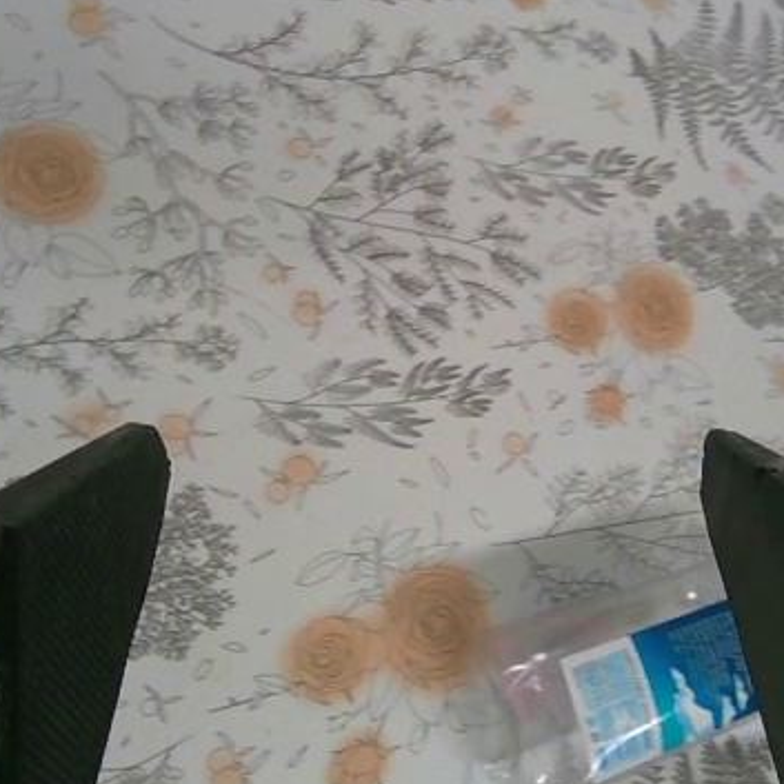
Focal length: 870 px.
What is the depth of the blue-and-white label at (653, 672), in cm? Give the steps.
Real size ≈ 3.9 cm
Opposite edges: (640, 633), (679, 744)
Size in pixels = √((679 − 640)² + (744 − 633)²) = 118 px
Depth = focal length × real size ÷ size in pixels = 870 × 3.9 ÷ 118 = 28.8 cm
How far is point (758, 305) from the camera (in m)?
0.422
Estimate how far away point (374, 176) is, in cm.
36.4
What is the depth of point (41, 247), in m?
0.310
